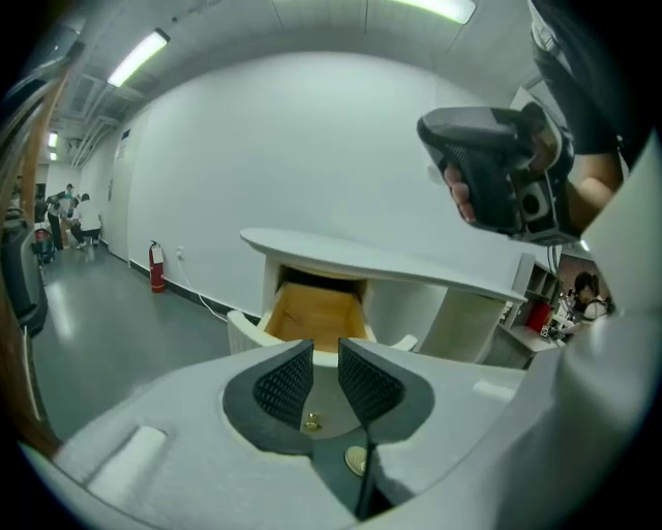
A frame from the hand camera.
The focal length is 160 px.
The distance between the lens and the spot at (403, 160) is 78.6 centimeters.
The distance between the camera and the spot at (198, 328) comes out to 92.1 centimeters.
As the crow flies, the spot at (426, 170) to the spot at (403, 160) is 15.5 centimeters.
The depth of the spot at (426, 170) is 78.3 centimeters.
The spot at (412, 129) sits 73.1 centimeters from the camera.
